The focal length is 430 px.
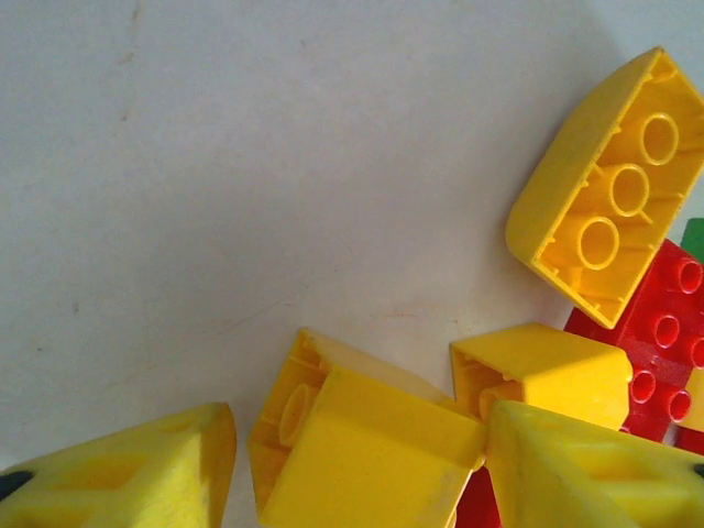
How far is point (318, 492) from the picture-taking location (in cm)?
7.9

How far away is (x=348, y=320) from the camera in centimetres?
11.1

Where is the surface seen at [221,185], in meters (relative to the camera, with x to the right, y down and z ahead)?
(-0.030, -0.018, 0.098)

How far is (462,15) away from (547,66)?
0.03m

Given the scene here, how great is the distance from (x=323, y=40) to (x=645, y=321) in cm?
11.0

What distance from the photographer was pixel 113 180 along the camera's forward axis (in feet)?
0.30

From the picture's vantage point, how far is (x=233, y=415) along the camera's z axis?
4.09 inches

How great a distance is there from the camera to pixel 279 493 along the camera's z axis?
7.7cm

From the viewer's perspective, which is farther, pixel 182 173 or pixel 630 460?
pixel 182 173

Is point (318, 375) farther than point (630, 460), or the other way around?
point (318, 375)

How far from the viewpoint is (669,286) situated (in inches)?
4.52

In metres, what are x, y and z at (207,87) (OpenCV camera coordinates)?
(-0.032, -0.039, 0.096)

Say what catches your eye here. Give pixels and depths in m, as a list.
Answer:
- tilted yellow brick (363,451): 0.081 m

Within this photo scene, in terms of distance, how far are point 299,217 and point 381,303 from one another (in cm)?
3.1

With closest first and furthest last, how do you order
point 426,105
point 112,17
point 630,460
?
point 630,460, point 112,17, point 426,105

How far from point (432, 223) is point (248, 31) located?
2.53 inches

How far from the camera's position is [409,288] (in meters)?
0.12

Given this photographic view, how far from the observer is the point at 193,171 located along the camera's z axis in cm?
9.6
